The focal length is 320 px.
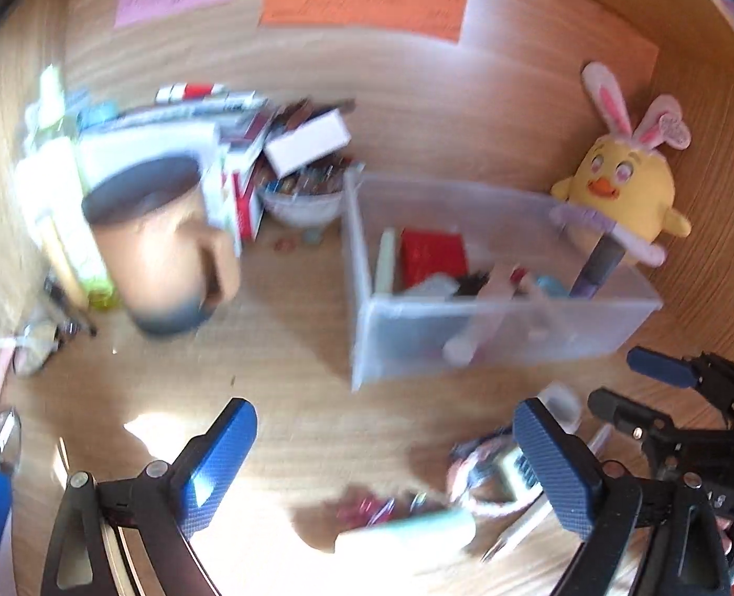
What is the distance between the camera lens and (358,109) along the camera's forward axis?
31.3 centimetres

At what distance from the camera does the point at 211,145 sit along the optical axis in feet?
0.63

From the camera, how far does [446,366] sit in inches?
8.30

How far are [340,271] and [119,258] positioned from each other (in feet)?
0.60

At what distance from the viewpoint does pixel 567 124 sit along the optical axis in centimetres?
33.0

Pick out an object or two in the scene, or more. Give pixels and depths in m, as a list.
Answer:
- pale green case [413,530]: 0.127 m

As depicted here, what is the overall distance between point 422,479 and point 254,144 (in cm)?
28.4

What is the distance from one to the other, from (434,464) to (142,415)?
0.19 meters

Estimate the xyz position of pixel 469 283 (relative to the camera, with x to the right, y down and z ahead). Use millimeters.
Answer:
(75, -11, 229)

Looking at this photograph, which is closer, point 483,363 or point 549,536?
point 549,536

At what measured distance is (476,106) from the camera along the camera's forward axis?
1.042 ft

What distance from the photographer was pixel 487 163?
0.37 metres

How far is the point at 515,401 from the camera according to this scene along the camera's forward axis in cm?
20.4

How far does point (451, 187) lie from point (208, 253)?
0.21m

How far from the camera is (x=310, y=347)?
22.4cm

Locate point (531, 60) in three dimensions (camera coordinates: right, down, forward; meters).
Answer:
(0.190, -0.290, 0.270)

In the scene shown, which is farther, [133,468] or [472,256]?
[472,256]

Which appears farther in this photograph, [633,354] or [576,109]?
[576,109]
